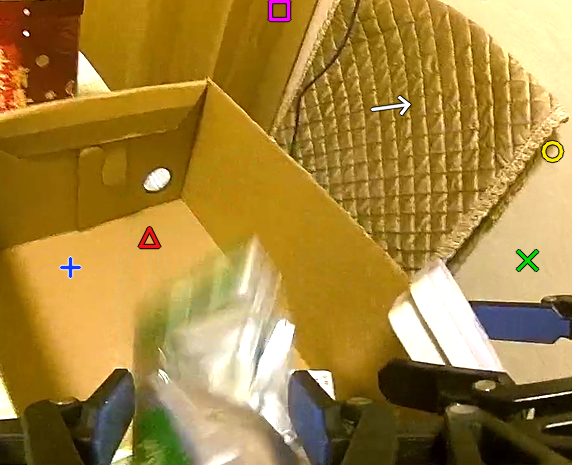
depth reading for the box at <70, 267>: 34.2 centimetres
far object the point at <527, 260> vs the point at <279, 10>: the point at <279, 10>
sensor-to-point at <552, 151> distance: 60.0 centimetres
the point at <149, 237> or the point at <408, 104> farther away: the point at <408, 104>
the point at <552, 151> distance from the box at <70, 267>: 62.6 centimetres
